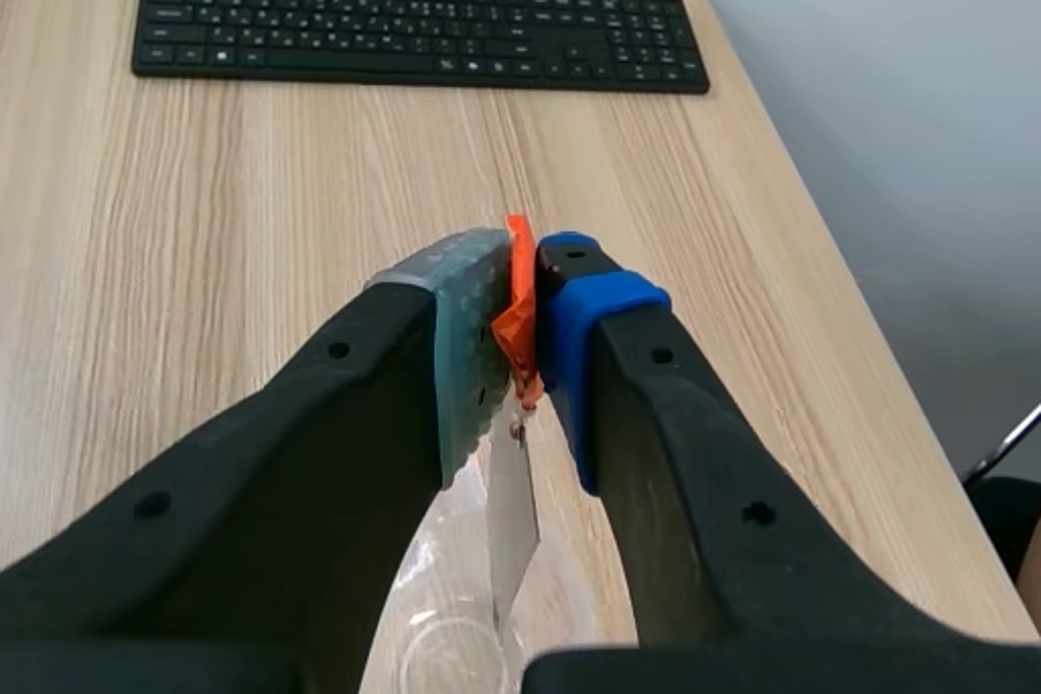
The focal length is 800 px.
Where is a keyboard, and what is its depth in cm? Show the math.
Position in the image: (216, 15)
Opposite edges: (138, 14), (696, 43)
Size in the image = √((696 − 138)² + (43 − 14)²) = 559 px
Actual size ≈ 40.8 cm
Distance from the camera = focal length × actual size / size in the image = 800 × 40.8 / 559 = 58.4 cm
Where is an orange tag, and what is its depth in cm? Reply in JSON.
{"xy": [514, 327], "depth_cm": 11.8}
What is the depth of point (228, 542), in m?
0.06
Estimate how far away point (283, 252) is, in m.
0.47
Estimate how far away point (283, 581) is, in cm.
7.2
